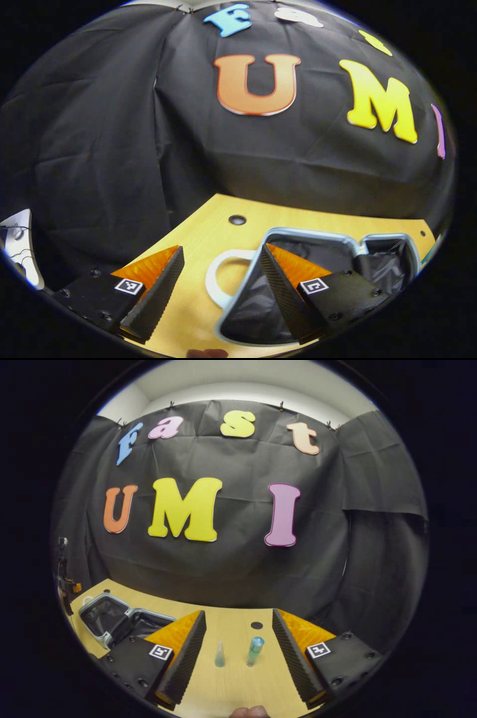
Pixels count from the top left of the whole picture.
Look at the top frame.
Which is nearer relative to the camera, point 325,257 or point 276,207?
point 325,257

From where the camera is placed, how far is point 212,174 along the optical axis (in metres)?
0.57

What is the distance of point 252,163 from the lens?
509 mm

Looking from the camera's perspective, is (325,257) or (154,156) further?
(154,156)

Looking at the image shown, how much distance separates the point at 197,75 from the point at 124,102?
0.30 m

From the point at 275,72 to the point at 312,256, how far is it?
0.58 m

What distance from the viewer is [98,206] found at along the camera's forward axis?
0.42m

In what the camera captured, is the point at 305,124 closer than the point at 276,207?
Yes

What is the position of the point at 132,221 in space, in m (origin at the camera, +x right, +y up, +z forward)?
(-0.436, -0.203, 0.525)

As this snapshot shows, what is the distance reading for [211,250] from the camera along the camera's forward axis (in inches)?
11.95

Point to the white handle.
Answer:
(216, 279)

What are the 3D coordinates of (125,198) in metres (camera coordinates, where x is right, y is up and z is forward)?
(-0.437, -0.084, 0.497)

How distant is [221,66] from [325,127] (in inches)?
17.22

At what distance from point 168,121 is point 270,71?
1.420ft

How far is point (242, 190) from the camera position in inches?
21.71

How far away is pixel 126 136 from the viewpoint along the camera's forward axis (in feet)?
1.50

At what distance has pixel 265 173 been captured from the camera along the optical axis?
50.4cm

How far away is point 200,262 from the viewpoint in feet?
0.88
